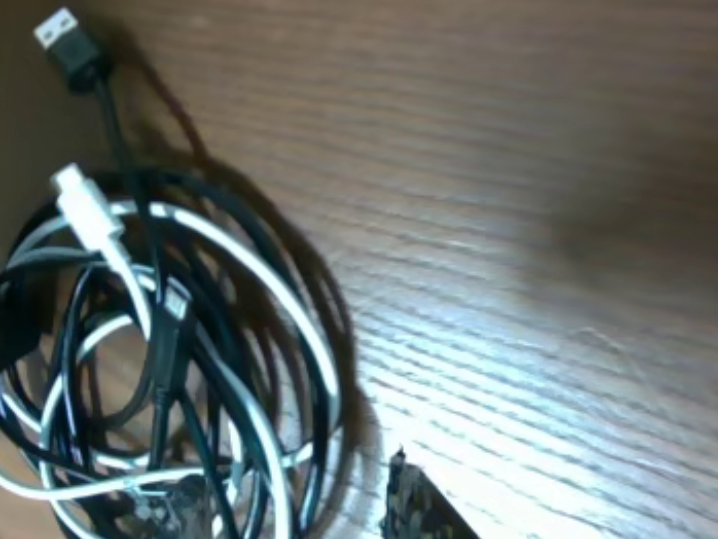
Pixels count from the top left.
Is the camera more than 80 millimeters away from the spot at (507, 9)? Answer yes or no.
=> yes
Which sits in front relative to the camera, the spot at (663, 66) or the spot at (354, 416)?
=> the spot at (663, 66)
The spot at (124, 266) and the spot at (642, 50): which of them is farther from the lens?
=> the spot at (124, 266)
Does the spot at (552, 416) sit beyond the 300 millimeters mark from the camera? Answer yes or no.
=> no
